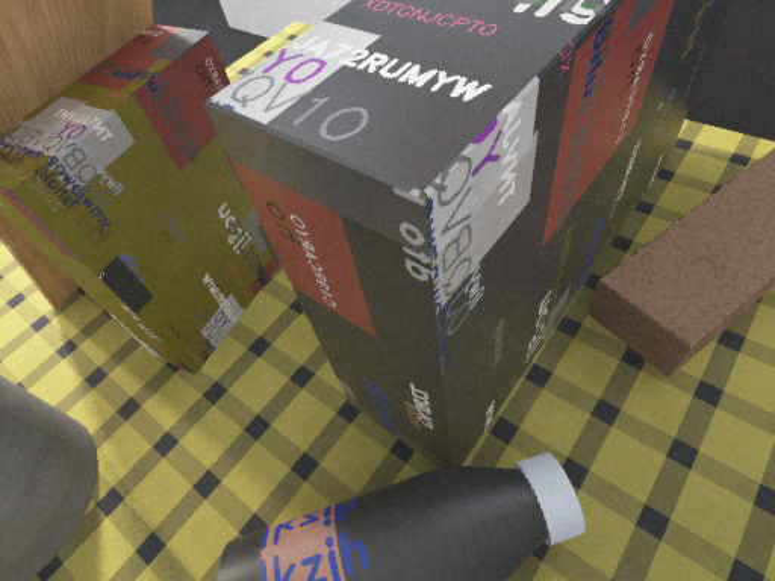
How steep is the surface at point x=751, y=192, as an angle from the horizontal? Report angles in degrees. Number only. 0
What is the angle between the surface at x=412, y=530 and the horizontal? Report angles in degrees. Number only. 1
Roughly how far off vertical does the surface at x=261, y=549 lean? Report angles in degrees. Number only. 59
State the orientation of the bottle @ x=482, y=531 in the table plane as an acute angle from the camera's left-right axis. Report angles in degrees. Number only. 16
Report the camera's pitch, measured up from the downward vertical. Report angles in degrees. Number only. 37
